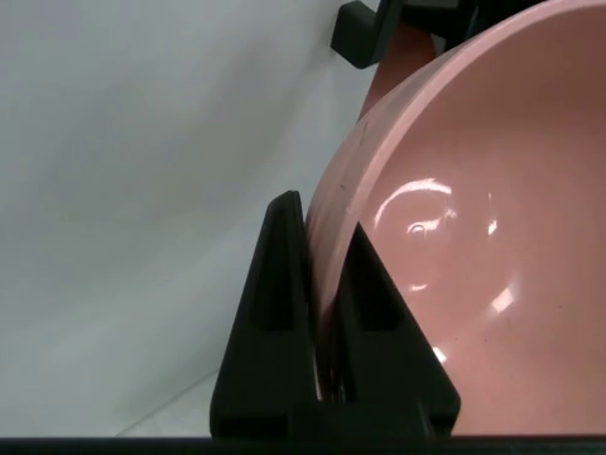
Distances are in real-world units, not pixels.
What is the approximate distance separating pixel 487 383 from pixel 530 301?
0.037 meters

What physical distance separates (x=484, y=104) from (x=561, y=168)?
0.150 ft

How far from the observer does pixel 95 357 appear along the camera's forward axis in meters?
0.220

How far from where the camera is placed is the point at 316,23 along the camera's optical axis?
0.144 meters

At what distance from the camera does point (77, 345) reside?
199 mm

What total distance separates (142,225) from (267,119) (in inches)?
2.60

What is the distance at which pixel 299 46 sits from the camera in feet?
0.482

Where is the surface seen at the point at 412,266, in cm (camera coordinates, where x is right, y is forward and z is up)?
(4.3, 16.3, -1.5)

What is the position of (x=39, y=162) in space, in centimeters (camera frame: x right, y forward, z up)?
(-7.5, 11.3, 1.8)

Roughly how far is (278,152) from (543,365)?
0.139 m

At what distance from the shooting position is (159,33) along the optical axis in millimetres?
109

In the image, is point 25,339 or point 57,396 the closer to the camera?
point 25,339

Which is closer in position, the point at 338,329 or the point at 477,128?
the point at 338,329

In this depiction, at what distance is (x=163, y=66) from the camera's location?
0.117 meters

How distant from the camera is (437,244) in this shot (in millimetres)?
165

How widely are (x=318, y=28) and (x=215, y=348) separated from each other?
27.8 centimetres

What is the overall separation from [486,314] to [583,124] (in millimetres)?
78

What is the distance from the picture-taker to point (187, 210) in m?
0.176

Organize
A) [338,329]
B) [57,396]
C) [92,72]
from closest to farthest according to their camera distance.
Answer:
[338,329]
[92,72]
[57,396]

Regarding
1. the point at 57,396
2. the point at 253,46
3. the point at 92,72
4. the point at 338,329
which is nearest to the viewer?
the point at 338,329

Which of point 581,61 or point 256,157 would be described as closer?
point 581,61

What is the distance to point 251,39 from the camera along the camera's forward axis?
5.14 inches

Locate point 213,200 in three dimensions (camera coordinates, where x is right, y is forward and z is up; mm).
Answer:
(-40, 183, 12)
